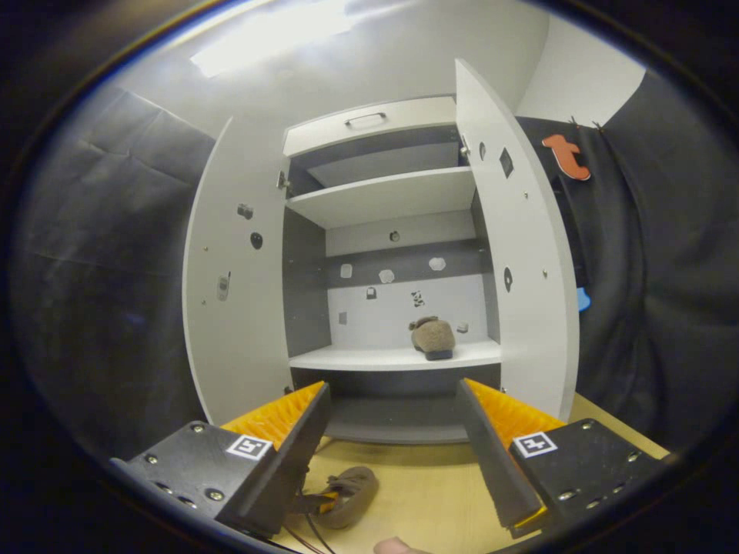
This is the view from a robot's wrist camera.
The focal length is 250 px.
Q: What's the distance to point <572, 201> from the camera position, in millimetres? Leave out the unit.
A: 647
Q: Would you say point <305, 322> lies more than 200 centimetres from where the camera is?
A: no
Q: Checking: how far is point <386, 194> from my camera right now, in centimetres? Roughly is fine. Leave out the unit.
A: 62
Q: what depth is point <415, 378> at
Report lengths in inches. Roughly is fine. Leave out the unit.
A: 27
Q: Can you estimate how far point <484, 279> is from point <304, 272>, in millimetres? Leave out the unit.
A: 523
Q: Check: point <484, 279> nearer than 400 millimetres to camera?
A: no
